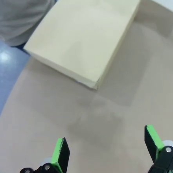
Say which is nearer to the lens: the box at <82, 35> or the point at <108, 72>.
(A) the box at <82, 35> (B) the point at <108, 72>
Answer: (A)
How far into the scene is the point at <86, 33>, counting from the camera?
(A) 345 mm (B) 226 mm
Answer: (A)
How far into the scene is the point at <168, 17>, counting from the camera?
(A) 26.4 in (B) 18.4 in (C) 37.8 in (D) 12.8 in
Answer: (B)
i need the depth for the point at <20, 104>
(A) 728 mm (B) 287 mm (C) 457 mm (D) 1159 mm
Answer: (C)
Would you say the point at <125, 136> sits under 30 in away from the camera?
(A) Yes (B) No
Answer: (A)
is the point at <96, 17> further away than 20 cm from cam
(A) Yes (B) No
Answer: (A)
